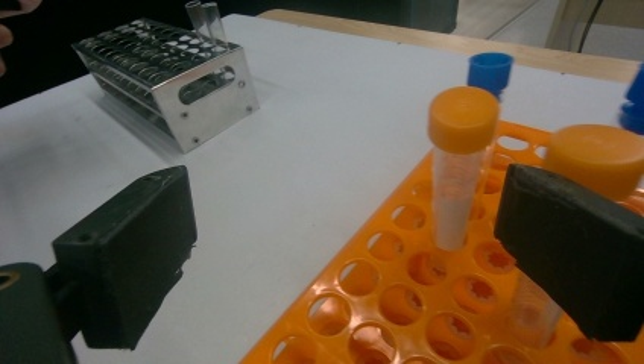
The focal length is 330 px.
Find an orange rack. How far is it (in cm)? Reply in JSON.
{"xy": [403, 302], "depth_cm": 14.6}
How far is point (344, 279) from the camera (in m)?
0.16
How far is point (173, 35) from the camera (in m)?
0.39
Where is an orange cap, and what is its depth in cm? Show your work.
Position in the image: (464, 108)
Edge pixels: (429, 120), (497, 120)
Size in the image = 497 - 429 = 68 px
Actual size ≈ 2.0 cm
Distance = focal length * actual size / size in the image = 330 * 2.0 / 68 = 9.7 cm
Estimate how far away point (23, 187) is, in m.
0.33
